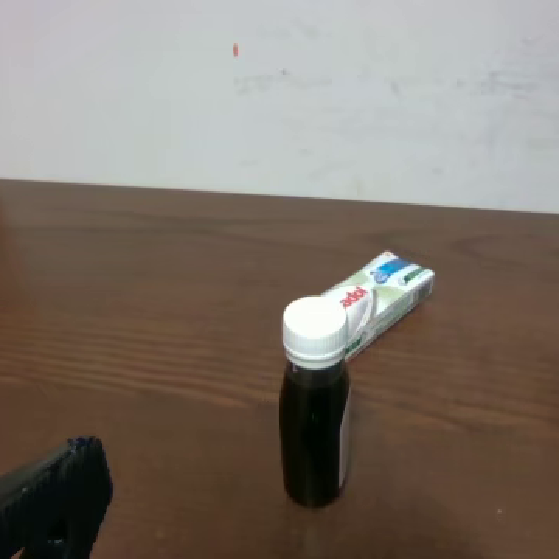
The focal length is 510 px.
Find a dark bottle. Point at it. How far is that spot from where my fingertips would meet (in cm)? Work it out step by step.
Where the fingertips would meet: pixel (329, 459), depth ~ 9.5 cm
Dark bottle: pixel (317, 378), depth ~ 23.4 cm
Ahead = object depth - fingertip depth = 23.4 - 9.5 = 13.9 cm
Right of the fingertips ~ -0.7 cm
Down from the fingertips ~ 1.1 cm
Straight-line distance = sqrt(ahead**2 + right**2 + down**2) = sqrt(13.9**2 + (-0.7)**2 + 1.1**2) = 14.0 cm
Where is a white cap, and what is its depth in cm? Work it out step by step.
Pixel: (317, 328)
Opposite edges: (315, 297), (315, 368)
Span in the image = 368 - 297 = 71 px
Actual span ~ 3.3 cm
Depth = focal length * actual span / span in the image = 510 * 3.3 / 71 = 23.7 cm
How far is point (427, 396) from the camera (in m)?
0.341
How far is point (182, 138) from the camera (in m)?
0.610
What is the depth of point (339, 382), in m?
0.242
